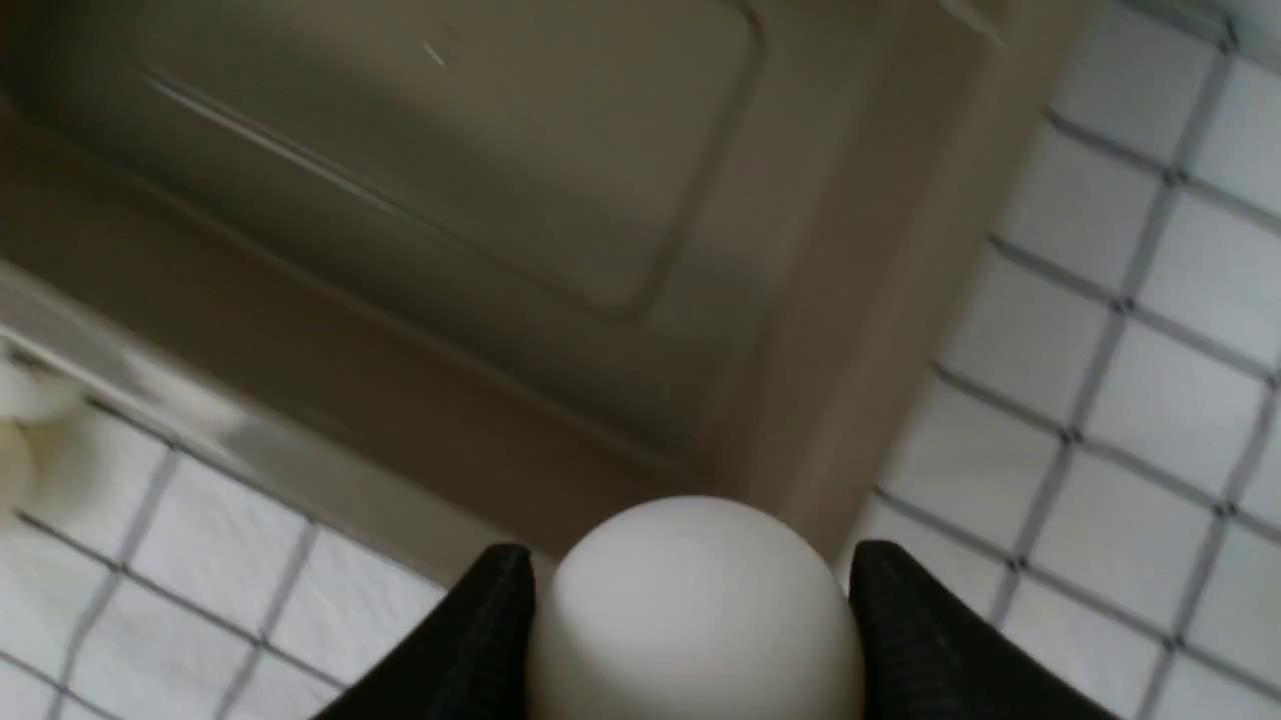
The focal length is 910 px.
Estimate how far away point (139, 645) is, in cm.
27.0
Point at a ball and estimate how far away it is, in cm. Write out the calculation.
Position in the image: (696, 628)
Endpoints: (537, 608), (849, 608)
Size in the image = 849 - 537 = 312 px
Real size ≈ 3.6 cm
Depth = focal length × real size / size in the image = 910 × 3.6 / 312 = 10.5 cm
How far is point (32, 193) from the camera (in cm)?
23.2
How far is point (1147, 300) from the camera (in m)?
0.26
